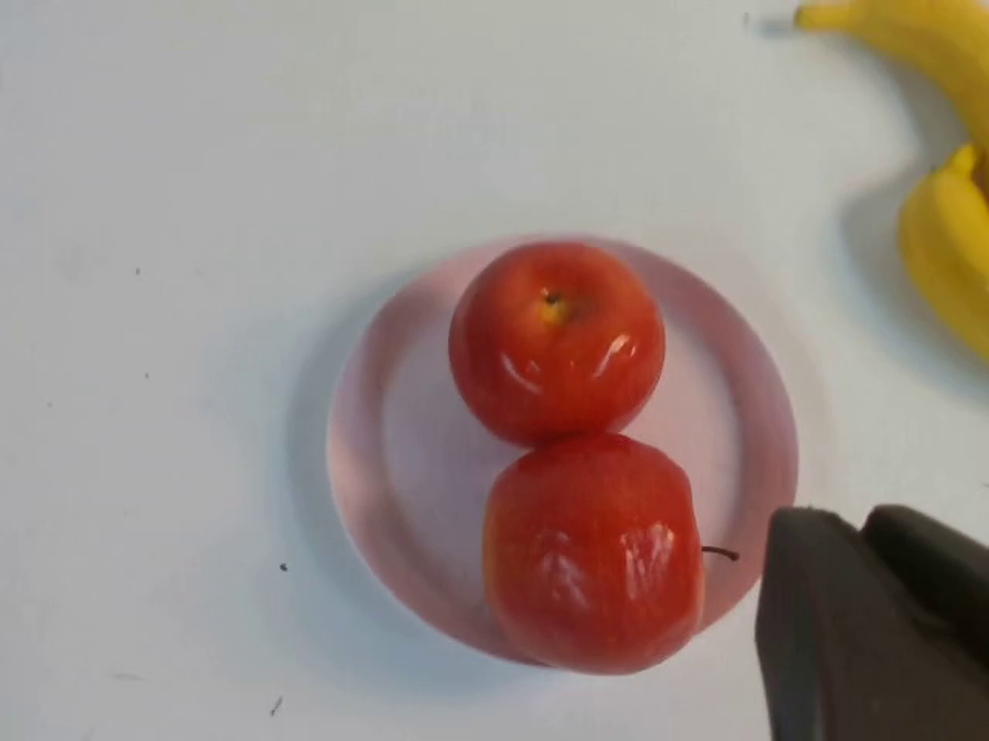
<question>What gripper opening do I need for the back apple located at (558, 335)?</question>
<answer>The physical width of the back apple located at (558, 335) comes out to 7.8 centimetres.</answer>
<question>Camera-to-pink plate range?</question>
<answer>The pink plate appears at a camera distance of 38.0 centimetres.</answer>
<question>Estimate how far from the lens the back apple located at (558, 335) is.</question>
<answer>Relative to the camera, the back apple located at (558, 335) sits at a depth of 32.1 centimetres.</answer>
